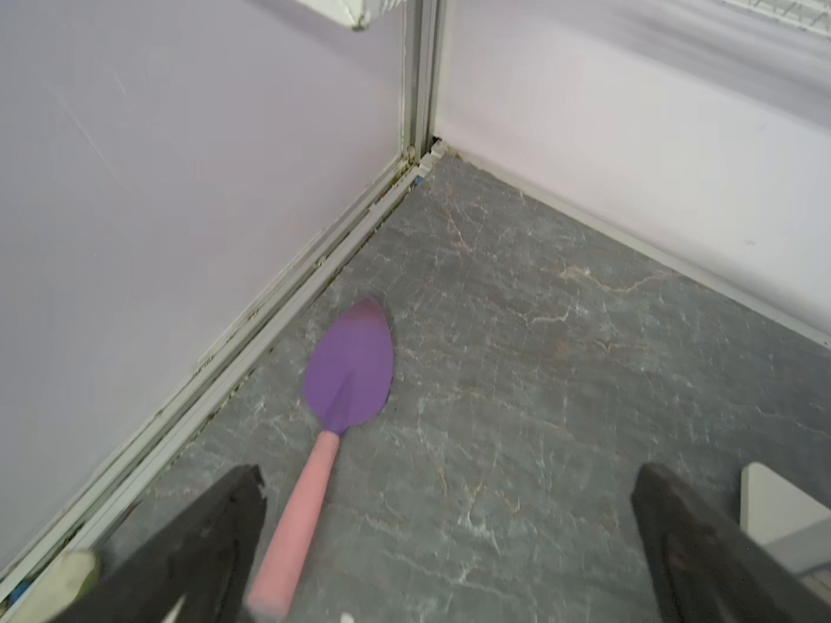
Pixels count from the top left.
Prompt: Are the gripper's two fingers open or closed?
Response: Open

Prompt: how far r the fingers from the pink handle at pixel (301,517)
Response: The pink handle at pixel (301,517) is 21.9 centimetres away.

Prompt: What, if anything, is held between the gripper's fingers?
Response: The gripper isn't holding anything.

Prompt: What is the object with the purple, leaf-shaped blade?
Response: It is a small hand trowel.

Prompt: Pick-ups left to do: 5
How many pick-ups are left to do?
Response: 5 pick-ups

